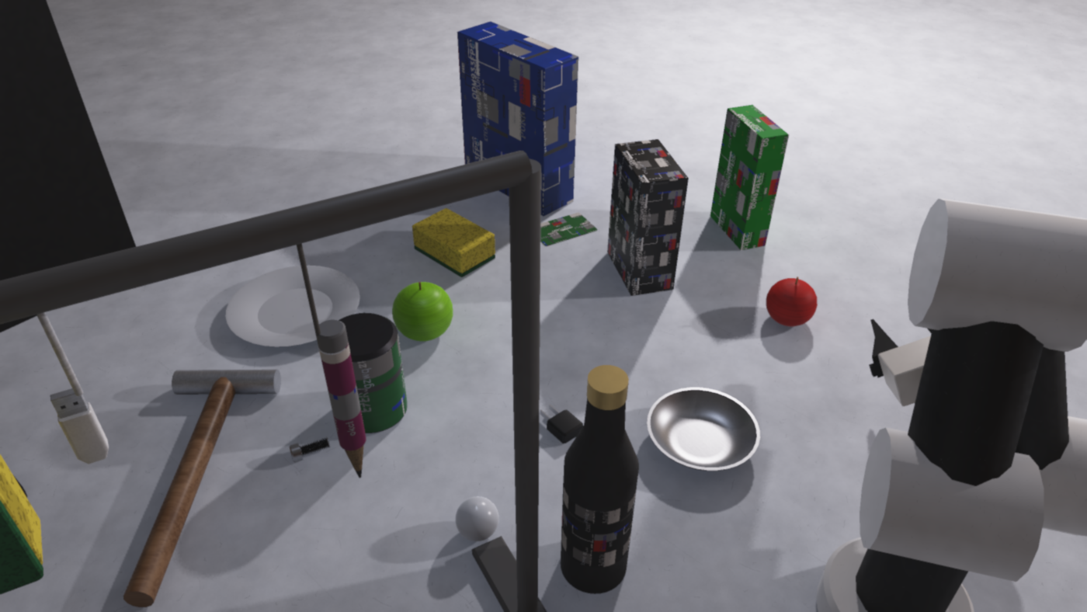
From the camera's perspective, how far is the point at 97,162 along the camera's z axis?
77.2cm

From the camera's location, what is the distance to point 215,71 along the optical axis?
1596 millimetres

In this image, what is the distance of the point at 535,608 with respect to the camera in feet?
2.222

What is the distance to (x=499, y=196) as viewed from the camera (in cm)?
124.1

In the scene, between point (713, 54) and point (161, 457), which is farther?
point (713, 54)

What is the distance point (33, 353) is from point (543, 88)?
0.695 meters

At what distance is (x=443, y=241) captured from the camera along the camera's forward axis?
107.5 cm

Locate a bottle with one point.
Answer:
[599, 488]

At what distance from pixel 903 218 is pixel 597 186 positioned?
0.452 meters

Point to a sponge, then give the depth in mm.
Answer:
(453,241), 1073 mm

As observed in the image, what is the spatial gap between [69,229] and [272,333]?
259 mm

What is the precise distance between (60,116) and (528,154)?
1.948 ft

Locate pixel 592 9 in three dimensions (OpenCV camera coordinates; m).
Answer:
(0.112, -0.684, 1.892)

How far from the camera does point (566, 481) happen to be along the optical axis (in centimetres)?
65.3

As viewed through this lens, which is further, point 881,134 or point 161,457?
point 881,134

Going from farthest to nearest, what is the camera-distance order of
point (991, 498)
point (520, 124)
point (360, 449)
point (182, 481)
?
point (520, 124) → point (182, 481) → point (991, 498) → point (360, 449)

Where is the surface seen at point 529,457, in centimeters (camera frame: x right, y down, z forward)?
(-1.0, 10.3, 55.6)

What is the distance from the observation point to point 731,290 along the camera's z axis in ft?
3.486

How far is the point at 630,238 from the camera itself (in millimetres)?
1018
